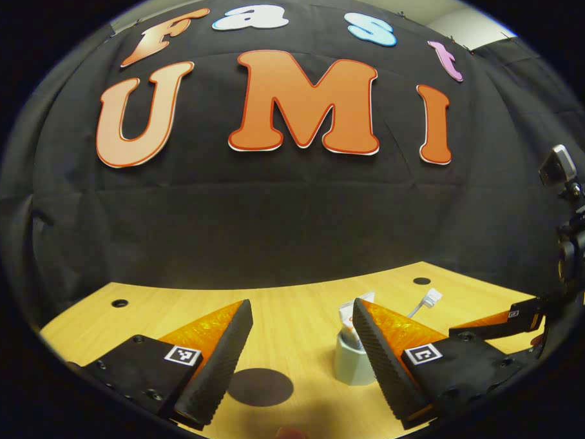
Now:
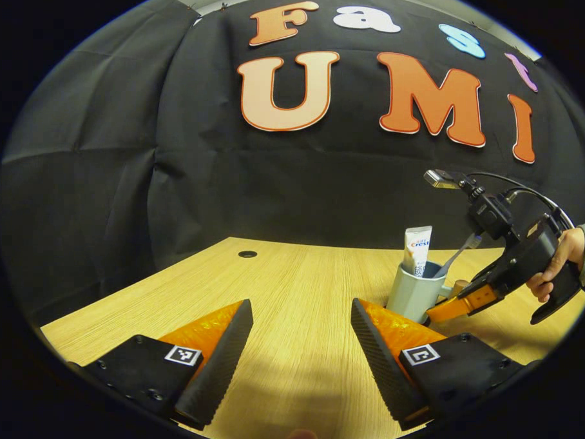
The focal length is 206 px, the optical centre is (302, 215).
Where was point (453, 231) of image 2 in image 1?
[344, 256]
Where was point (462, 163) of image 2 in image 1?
[348, 178]
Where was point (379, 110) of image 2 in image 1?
[229, 126]
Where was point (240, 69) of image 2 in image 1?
[103, 96]
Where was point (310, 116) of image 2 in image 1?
[152, 145]
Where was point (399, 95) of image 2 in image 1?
[256, 102]
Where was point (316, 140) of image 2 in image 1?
[160, 173]
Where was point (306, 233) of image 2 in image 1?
[171, 279]
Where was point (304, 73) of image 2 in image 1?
[153, 93]
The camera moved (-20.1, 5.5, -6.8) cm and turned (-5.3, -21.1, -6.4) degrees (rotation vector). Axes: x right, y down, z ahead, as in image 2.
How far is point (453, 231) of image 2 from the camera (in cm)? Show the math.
In image 1: (344, 256)
Lens distortion: too large to triangulate
Estimated depth: about 58.2 cm
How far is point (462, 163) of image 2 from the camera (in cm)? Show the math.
In image 1: (348, 178)
Lens distortion: too large to triangulate
Estimated depth: about 49.7 cm
